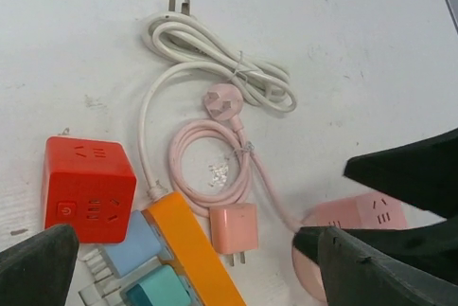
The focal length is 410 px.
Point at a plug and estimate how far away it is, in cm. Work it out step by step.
Location: (233, 218)
Edges: (232, 204), (235, 253)
Apparent size = sqrt((235 - 232)^2 + (253 - 204)^2) = 49 px
True size ≈ 4.4 cm
Distance = focal length * true size / apparent size = 410 * 4.4 / 49 = 36.8 cm
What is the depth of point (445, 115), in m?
0.607
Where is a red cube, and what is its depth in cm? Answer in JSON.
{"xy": [87, 180], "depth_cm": 27.9}
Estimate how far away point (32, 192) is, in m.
0.335
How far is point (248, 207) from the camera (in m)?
0.386
